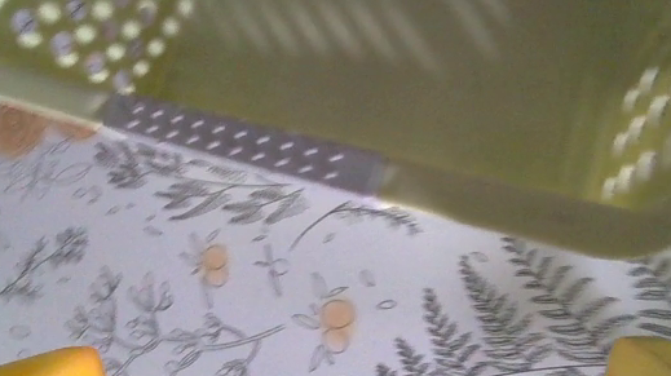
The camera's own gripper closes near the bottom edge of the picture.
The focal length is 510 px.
Q: In this picture, the yellow basket at (508, 53) is left of the gripper or right? Return JSON.
A: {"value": "right"}
Q: Would a 53 millimetres advance of the TCP along its approach vector fall short of the yellow basket at (508, 53)? Return JSON.
A: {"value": true}
